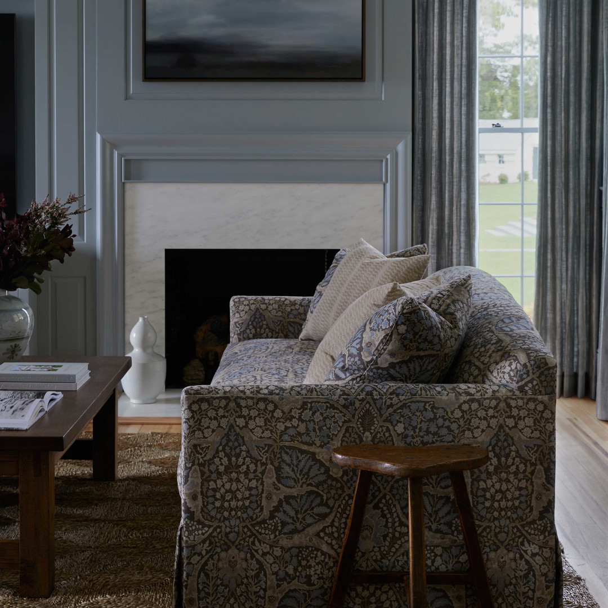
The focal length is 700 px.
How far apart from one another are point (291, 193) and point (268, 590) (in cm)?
283

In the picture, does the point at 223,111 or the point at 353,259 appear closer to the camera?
the point at 353,259

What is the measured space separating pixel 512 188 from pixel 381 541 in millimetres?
3329

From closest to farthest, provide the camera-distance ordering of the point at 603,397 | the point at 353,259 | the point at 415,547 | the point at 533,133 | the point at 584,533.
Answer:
the point at 415,547 < the point at 584,533 < the point at 353,259 < the point at 603,397 < the point at 533,133

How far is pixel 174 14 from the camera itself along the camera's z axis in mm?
4043

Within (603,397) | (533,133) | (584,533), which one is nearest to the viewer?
(584,533)

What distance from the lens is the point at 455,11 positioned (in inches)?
165

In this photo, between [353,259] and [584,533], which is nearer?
[584,533]

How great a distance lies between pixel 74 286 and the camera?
4125 millimetres

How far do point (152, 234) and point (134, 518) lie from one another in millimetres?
2132

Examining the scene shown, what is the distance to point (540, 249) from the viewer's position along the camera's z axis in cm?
430

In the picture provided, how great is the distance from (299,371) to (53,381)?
2.66 feet

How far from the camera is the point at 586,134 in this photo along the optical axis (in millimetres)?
4180

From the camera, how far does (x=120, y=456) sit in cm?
304

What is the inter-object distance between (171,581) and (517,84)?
3.70 m

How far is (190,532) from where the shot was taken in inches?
63.2

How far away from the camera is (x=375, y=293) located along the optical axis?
1905mm

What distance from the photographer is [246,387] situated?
1609mm

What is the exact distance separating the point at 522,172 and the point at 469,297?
2.92m

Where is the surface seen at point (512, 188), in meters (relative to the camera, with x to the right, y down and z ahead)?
(1.34, -0.74, 4.48)

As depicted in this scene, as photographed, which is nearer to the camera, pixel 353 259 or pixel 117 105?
pixel 353 259

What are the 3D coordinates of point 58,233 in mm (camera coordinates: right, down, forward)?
(-851, -243, 2414)

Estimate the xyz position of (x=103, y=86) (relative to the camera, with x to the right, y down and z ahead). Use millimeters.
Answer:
(-1162, -1260, 4039)
